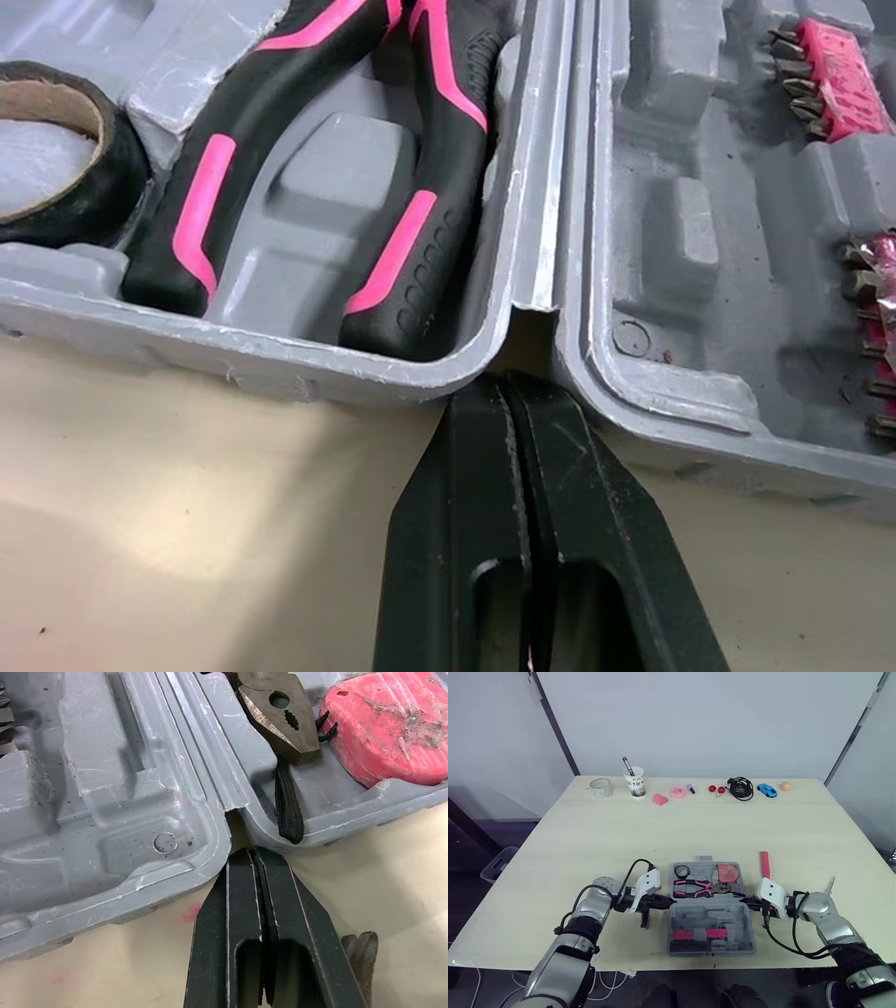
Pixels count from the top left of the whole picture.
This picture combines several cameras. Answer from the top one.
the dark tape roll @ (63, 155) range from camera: 96 mm
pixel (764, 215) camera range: 123 mm
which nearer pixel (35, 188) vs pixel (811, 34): pixel (35, 188)
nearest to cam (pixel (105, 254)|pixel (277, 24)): pixel (105, 254)
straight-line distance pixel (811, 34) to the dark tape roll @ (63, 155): 176 mm
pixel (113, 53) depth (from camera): 114 mm
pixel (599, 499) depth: 62 mm
